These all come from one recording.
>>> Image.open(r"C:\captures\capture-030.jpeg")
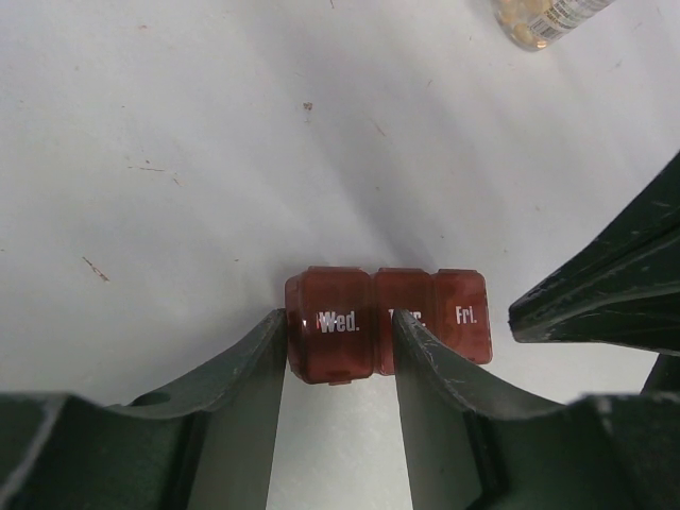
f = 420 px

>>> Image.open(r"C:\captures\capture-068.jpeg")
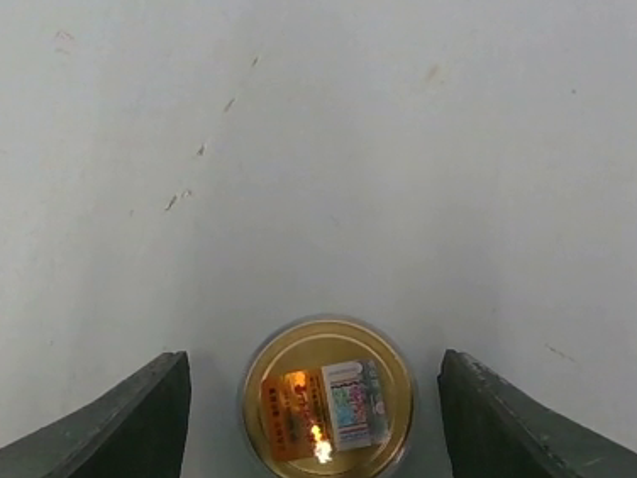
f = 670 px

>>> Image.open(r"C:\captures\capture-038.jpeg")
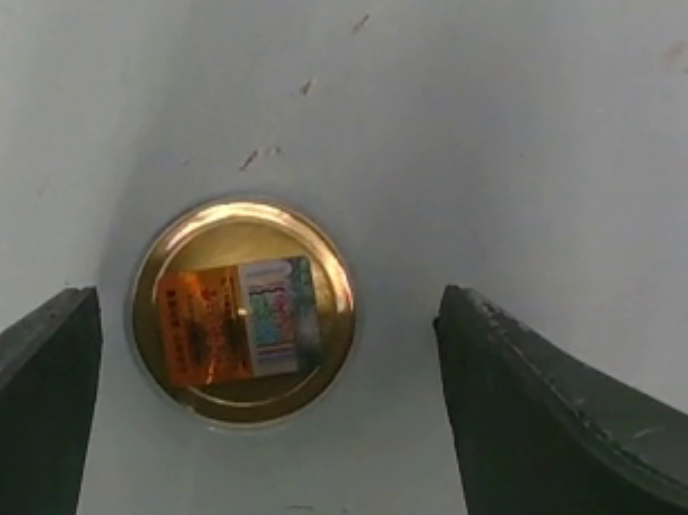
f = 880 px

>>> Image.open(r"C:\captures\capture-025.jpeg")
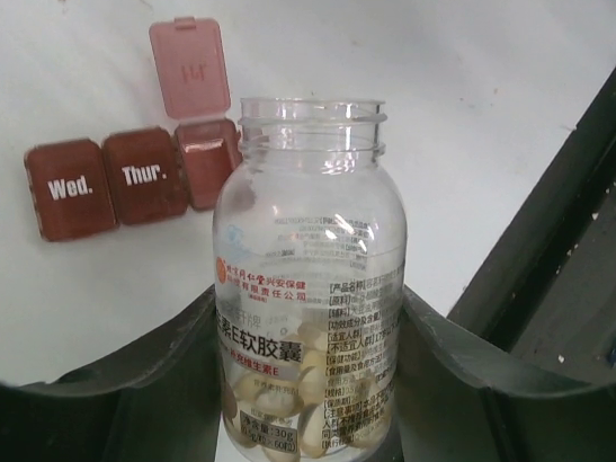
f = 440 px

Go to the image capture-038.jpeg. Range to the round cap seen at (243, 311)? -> 14.5 cm
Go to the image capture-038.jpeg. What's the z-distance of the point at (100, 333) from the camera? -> 15.2 cm
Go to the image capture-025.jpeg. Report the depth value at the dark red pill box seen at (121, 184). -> 18.0 cm
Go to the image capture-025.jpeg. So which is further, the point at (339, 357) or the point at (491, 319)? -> The point at (491, 319)
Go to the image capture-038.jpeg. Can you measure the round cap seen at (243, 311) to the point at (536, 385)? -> 5.7 cm
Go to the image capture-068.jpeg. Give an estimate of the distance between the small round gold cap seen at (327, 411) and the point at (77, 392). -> 6.3 cm
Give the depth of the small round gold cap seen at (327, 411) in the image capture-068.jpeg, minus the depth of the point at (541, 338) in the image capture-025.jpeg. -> -10.7 cm
